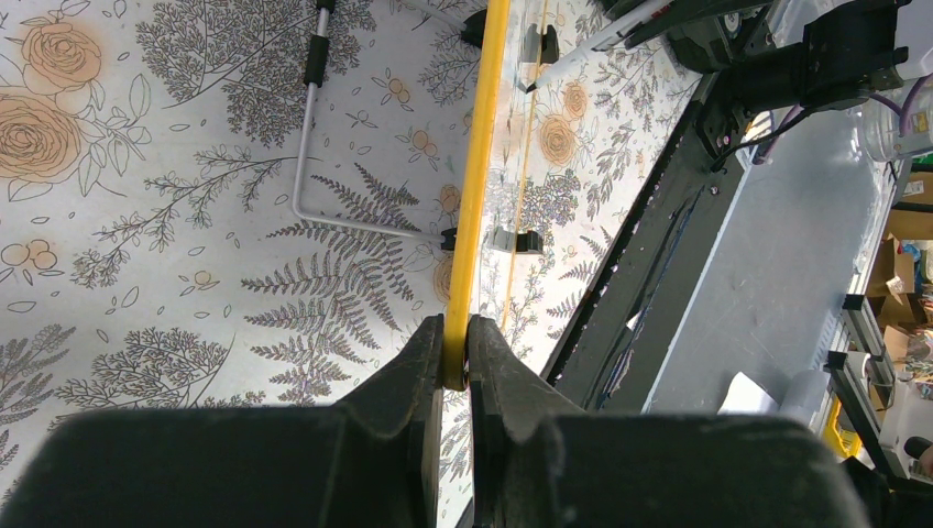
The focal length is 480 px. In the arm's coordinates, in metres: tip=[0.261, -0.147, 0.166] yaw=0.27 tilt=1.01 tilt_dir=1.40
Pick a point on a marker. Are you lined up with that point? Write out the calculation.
Marker: pixel (613, 33)
Spot straight below the gripper: (316, 301)
Gap right in the picture: about 0.103 m
Gap up in the picture: about 0.133 m
Picture right, in the arm's axes = (cos(yaw), sin(yaw)) = (cos(0.27), sin(0.27)) = (0.964, 0.267)
Picture up, in the arm's axes = (-sin(yaw), cos(yaw)) = (-0.267, 0.964)
Move = gap right * picture right + gap up * picture up = 0.103 * (0.964, 0.267) + 0.133 * (-0.267, 0.964) = (0.064, 0.156) m
Target = tip + move = (0.261, -0.147) + (0.064, 0.156) = (0.325, 0.009) m
Length of the move = sqrt(0.064^2 + 0.156^2) = 0.169 m
Lined up (within 0.02 m)? 0.169 >= 0.02, so no
